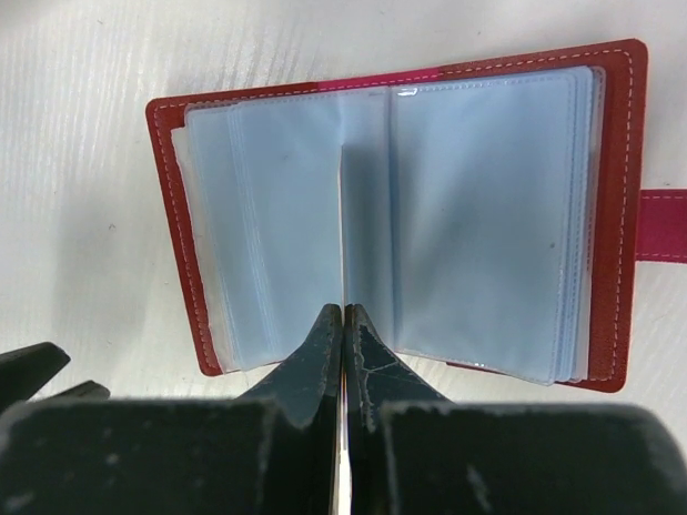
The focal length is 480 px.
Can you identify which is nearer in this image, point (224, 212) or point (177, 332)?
point (224, 212)

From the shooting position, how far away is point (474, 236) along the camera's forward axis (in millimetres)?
161

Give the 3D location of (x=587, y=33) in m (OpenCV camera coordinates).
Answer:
(0.079, -0.072, 0.153)

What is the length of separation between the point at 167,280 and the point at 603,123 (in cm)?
16.9

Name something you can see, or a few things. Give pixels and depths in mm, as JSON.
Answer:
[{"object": "card holder", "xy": [615, 213], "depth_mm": 149}]

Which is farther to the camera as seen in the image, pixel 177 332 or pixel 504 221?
pixel 177 332

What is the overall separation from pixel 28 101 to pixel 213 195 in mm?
83

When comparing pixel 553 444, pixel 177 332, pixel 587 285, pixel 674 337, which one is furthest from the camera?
pixel 177 332

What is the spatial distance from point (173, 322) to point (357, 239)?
90mm

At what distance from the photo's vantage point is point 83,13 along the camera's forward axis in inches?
6.82

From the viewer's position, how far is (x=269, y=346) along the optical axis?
0.635ft

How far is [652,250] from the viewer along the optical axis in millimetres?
160

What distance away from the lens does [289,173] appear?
171 mm

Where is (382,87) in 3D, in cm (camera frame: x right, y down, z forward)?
(1.3, -5.7, 16.1)

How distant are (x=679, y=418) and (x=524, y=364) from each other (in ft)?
0.246

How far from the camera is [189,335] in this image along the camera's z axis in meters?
0.204

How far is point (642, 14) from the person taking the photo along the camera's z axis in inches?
5.87

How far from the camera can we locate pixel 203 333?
0.198m
